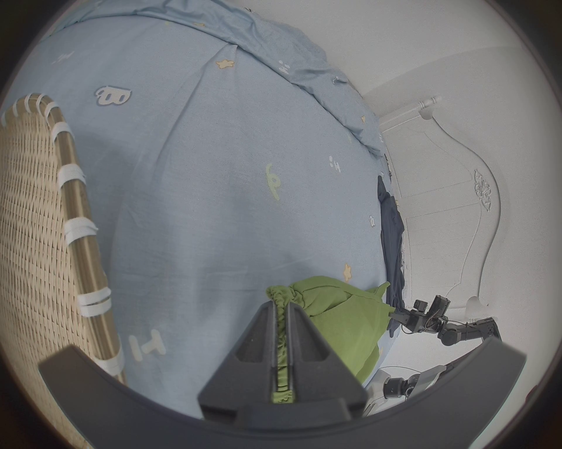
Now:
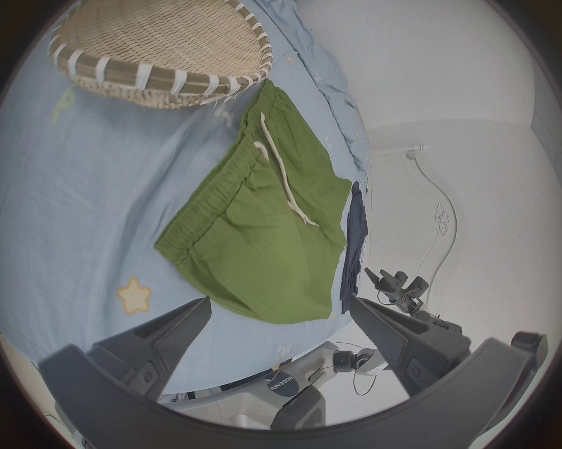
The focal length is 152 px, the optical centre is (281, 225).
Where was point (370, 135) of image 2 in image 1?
[370, 100]
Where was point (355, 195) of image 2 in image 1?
[383, 201]
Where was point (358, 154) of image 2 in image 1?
[371, 142]
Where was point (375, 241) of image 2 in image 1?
[414, 234]
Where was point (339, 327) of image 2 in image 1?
[389, 348]
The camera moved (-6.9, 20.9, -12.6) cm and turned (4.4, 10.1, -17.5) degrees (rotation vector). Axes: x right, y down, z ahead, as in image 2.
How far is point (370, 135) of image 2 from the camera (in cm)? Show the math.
Same point in image 1: (370, 100)
Lens distortion: too large to triangulate
Estimated depth ≈ 143.1 cm
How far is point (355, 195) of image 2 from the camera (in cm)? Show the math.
Same point in image 1: (383, 201)
Lens distortion: too large to triangulate
Estimated depth ≈ 71.5 cm
